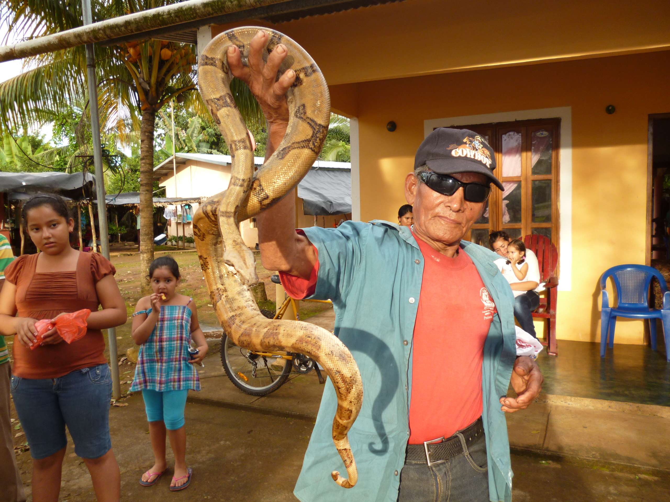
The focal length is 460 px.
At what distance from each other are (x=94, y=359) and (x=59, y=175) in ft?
47.2

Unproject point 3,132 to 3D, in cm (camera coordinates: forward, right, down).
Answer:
(855, -614, -219)

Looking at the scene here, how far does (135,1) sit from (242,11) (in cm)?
431

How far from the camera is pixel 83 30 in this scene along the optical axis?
13.1 ft

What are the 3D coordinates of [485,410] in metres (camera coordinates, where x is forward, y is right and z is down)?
(1.98, 0.65, 0.68)

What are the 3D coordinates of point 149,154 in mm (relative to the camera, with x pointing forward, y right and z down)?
(8258, -3322, -1723)

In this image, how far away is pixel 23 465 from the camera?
13.3ft

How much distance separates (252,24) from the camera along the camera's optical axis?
17.1 ft

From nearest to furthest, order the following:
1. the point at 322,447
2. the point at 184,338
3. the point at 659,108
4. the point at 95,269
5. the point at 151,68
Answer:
the point at 322,447
the point at 95,269
the point at 184,338
the point at 659,108
the point at 151,68

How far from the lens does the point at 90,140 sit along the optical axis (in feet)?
51.0

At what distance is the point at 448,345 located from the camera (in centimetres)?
187

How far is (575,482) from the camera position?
3486 millimetres

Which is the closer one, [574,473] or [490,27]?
[574,473]

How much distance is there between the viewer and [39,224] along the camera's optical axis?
292 cm

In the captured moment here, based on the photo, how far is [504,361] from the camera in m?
2.02

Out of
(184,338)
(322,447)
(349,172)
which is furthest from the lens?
(349,172)

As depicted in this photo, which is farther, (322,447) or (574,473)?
(574,473)

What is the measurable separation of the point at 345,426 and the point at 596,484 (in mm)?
3040

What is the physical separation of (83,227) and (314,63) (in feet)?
79.8

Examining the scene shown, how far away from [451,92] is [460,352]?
6.01m

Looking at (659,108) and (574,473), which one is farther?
(659,108)

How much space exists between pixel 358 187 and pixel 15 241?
18.0 meters

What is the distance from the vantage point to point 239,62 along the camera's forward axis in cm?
171
